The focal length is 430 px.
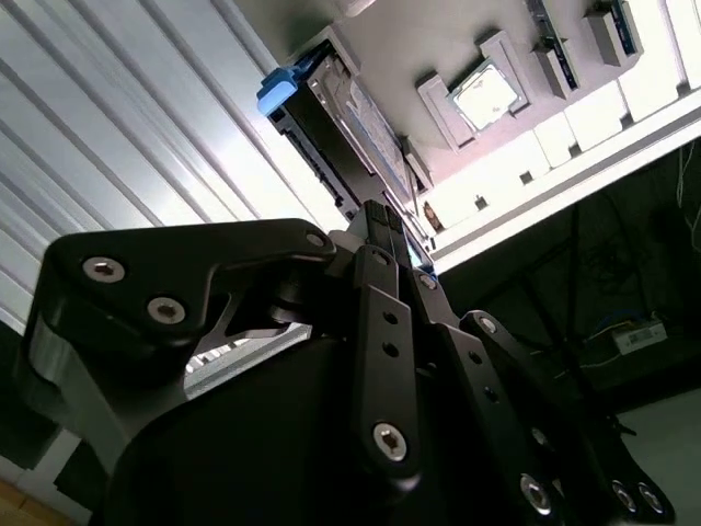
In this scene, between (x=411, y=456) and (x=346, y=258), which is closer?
(x=411, y=456)

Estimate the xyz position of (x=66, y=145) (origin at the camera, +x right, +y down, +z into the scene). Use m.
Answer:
(-0.226, -0.092, 0.342)

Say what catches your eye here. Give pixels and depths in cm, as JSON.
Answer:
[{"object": "disk", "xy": [340, 121], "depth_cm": 17.7}]

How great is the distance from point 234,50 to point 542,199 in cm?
26.3

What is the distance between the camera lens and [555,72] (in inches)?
10.86

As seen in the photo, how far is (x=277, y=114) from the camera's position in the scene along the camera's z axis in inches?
6.82

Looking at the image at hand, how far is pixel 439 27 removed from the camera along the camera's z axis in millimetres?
285

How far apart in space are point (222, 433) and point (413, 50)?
291 millimetres

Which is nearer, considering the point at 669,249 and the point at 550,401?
the point at 550,401

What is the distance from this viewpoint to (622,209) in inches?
48.27

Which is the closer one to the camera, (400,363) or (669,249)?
(400,363)

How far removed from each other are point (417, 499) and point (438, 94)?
282mm

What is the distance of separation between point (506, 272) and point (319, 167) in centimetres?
122.4

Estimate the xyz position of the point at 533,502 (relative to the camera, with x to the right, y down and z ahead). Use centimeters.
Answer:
(2.9, 3.8, 6.7)

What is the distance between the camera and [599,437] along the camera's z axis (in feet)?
0.297

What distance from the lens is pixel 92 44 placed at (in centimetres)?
30.4

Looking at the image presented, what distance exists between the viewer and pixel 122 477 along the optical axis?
53mm

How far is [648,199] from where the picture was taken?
121.1 cm
